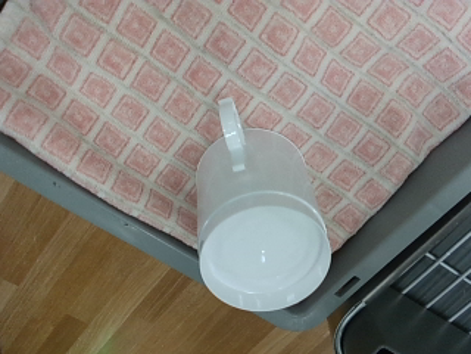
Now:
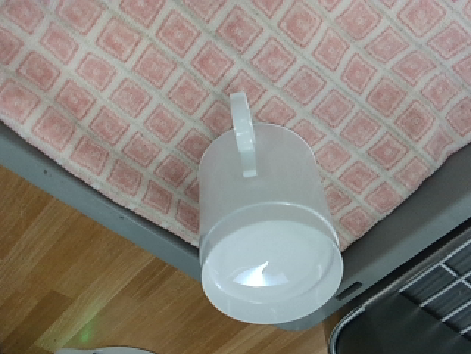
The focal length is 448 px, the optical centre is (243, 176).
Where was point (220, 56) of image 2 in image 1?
[208, 69]
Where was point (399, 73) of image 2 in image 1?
[375, 75]
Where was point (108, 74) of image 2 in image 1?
[108, 91]
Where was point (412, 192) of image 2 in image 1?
[399, 186]
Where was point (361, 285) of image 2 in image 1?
[358, 280]
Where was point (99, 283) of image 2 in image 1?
[111, 305]
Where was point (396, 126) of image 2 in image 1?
[377, 124]
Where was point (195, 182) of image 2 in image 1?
[193, 189]
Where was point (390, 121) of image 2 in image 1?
[371, 120]
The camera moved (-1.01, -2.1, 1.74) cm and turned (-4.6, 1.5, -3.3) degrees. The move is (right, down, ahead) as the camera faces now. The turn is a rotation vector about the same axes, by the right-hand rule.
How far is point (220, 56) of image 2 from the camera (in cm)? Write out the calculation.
Match in image 1: (208, 69)
Lens distortion: small
With the camera's turn undone = (208, 69) rotated by (4.6, -1.5, 3.3) degrees = (203, 28)
Shift in y = 28 - 56 = -28 px
Pixels from centre = 28 - 176 = -148 px
Depth = (focal length * move down - pixels from centre * move ahead) / shift = (448 * (-2.1) - (-148) * 1.74) / (-28) = (-940.8 - (-257.52)) / (-28) = -683.28 / (-28) = 24.4 cm
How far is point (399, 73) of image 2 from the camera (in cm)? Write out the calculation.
Match in image 1: (375, 75)
Lens distortion: small
With the camera's turn undone = (375, 75) rotated by (4.6, -1.5, 3.3) degrees = (372, 45)
Shift in y = 45 - 73 = -28 px
Pixels from centre = 45 - 176 = -131 px
Depth = (focal length * move down - pixels from centre * move ahead) / shift = (448 * (-2.1) - (-131) * 1.74) / (-28) = (-940.8 - (-227.94)) / (-28) = -712.86 / (-28) = 25.5 cm
